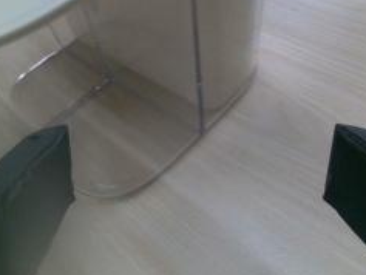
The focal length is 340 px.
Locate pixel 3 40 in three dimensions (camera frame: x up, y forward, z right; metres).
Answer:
(0.028, 0.092, -0.051)

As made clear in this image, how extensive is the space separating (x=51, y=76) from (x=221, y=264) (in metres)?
0.187

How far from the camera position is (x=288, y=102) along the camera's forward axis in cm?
21.2

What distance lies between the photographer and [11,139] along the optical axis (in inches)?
8.59

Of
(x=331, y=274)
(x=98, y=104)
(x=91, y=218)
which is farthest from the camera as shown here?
(x=98, y=104)

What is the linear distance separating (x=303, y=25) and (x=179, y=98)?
11.7 cm

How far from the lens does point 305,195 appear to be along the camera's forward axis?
174mm

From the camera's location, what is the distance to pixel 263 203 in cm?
17.3

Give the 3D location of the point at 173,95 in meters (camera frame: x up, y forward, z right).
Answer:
(0.029, 0.227, -0.006)

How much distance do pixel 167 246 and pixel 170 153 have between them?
0.178 ft

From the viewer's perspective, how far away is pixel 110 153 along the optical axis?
0.664 ft

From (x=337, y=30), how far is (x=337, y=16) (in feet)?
0.060

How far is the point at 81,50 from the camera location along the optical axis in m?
0.270

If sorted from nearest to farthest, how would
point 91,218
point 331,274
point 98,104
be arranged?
point 331,274, point 91,218, point 98,104

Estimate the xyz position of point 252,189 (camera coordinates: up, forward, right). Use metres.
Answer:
(-0.027, 0.179, 0.036)

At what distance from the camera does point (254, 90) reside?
0.727ft

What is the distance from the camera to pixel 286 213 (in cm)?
16.9

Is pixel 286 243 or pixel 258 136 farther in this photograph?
pixel 258 136

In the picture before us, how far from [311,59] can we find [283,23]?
46mm

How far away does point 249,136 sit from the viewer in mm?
199

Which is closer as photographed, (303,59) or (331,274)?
(331,274)

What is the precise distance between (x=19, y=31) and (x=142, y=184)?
113 mm

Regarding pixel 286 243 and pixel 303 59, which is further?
pixel 303 59
